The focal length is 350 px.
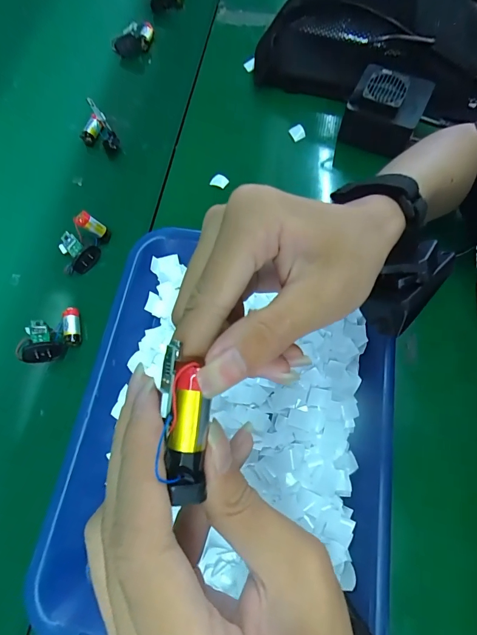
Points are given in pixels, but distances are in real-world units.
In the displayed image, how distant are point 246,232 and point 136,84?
47.6 centimetres

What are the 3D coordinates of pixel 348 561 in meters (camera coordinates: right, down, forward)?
(0.081, 0.179, 0.257)

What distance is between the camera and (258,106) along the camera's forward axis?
18.53 inches

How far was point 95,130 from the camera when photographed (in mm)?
423

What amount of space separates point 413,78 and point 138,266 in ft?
1.201

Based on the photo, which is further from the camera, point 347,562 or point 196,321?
point 347,562

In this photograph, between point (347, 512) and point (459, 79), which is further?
point (459, 79)

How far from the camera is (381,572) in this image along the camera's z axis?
0.249 m

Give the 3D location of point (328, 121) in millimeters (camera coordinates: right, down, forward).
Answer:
(122, -268, 477)

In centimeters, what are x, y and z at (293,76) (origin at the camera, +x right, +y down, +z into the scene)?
(6.8, -29.9, 43.3)

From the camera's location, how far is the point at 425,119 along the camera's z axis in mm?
391

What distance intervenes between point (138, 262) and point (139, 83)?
304mm

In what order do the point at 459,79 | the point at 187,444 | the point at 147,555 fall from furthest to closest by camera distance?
the point at 459,79, the point at 187,444, the point at 147,555

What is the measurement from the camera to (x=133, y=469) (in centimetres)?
10.2

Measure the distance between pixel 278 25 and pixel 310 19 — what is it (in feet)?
0.122

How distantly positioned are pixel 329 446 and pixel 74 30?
603 millimetres

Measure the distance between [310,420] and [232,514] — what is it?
0.615ft

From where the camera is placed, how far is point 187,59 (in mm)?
458

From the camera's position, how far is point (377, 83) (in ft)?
1.199

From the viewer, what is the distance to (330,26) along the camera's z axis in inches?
16.19

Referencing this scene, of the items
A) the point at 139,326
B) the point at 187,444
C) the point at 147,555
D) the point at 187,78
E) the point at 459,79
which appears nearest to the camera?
the point at 147,555

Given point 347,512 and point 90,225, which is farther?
point 90,225

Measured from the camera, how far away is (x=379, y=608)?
237mm
